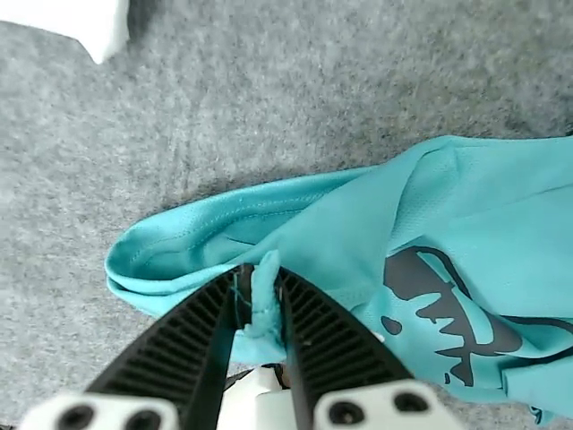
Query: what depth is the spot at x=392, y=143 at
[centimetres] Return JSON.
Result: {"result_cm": 16.8}
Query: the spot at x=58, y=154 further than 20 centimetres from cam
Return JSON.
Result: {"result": false}
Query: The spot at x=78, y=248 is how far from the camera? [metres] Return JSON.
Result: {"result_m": 0.194}
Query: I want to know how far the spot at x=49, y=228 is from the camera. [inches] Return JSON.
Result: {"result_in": 7.4}
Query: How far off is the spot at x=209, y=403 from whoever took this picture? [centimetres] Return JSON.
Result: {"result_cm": 9.2}
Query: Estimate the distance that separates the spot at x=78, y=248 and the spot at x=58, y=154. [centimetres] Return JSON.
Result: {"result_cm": 4.7}
